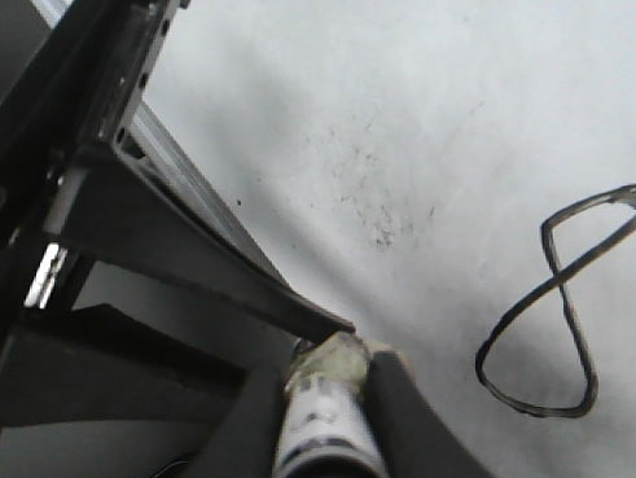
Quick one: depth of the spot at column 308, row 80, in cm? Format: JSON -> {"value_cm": 25}
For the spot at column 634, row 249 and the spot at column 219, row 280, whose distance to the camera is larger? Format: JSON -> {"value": "spot at column 634, row 249"}
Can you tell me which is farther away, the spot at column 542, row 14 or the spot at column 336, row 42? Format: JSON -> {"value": "spot at column 336, row 42"}
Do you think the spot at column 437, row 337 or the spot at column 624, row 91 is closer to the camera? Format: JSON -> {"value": "spot at column 624, row 91"}
